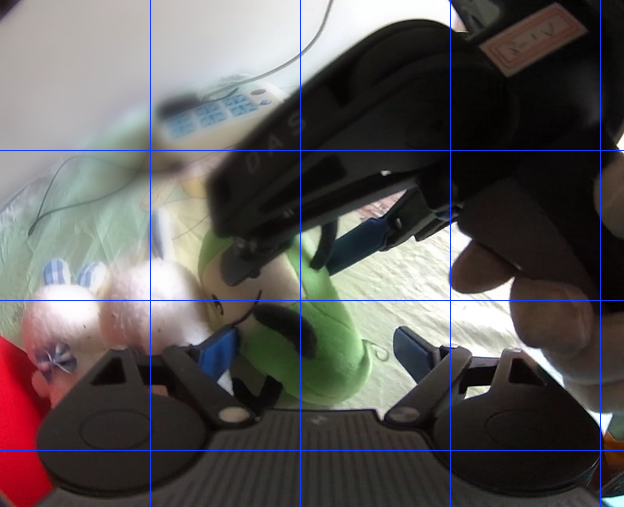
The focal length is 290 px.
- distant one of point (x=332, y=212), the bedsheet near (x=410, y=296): the bedsheet near (x=410, y=296)
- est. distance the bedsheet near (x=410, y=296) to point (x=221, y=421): 18.8 cm
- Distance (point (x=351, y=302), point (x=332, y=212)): 14.1 cm
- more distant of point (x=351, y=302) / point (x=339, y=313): point (x=351, y=302)
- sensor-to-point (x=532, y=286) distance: 6.9 cm
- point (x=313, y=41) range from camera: 31.1 cm
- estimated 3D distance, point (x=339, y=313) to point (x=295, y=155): 10.8 cm
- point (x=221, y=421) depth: 5.7 cm
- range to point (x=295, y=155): 6.0 cm
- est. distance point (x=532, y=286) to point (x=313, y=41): 39.3 cm
